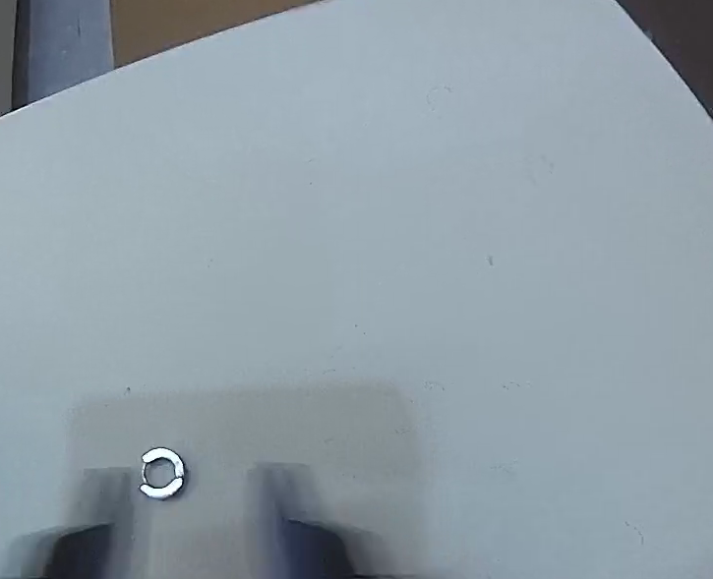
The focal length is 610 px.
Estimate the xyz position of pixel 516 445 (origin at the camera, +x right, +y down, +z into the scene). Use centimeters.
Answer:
(4.3, 3.9, 14.9)

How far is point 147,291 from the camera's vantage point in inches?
6.83

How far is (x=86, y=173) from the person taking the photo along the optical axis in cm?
19.6

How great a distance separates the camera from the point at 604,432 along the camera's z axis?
149 millimetres

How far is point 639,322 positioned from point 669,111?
8.4cm

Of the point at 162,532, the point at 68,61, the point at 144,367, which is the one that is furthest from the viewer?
the point at 68,61

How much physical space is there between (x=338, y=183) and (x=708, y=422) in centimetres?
13.1

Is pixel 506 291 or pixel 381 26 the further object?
pixel 381 26

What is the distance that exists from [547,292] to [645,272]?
3.3cm

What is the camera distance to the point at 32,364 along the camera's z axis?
0.540 ft

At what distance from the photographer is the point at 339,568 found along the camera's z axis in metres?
0.081

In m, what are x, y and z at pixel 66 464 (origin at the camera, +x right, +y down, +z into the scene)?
(-0.080, 0.050, 0.151)

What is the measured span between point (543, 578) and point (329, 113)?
154 mm

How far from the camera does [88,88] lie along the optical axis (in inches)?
8.46

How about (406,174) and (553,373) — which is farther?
(406,174)

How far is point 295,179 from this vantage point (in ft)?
0.616

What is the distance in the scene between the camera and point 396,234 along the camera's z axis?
0.580ft

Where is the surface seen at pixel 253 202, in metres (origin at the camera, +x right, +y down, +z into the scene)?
(-0.031, -0.027, 0.185)

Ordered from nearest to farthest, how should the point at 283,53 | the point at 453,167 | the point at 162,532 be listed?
the point at 162,532, the point at 453,167, the point at 283,53

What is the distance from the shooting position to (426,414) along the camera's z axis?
0.154 m

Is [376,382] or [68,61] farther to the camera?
[68,61]

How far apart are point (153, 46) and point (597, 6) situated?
82.7 centimetres

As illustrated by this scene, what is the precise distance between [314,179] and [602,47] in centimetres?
12.5
